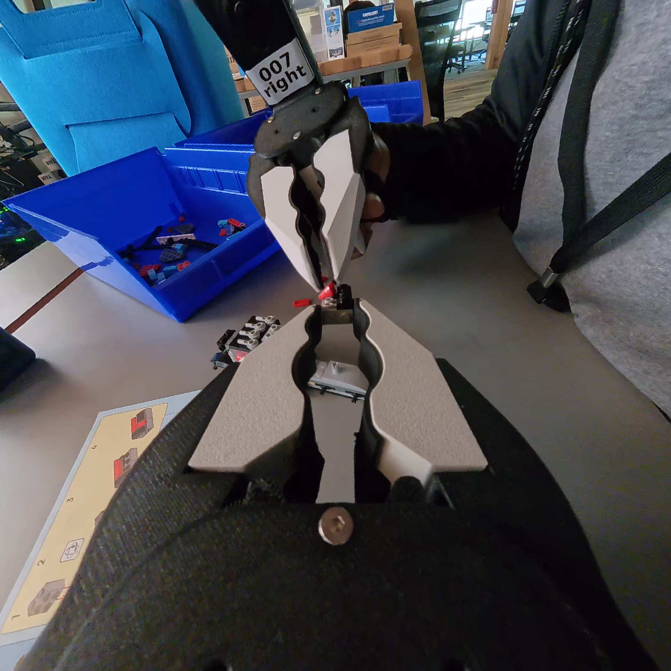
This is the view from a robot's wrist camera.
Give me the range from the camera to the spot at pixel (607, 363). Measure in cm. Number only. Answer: 19.6
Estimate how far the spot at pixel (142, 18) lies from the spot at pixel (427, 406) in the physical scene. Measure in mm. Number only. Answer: 641
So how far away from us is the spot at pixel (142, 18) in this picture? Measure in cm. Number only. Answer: 39.8
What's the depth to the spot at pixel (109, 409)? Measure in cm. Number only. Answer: 23.0
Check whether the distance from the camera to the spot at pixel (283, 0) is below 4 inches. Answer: No.
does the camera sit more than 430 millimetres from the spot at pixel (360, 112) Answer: No.
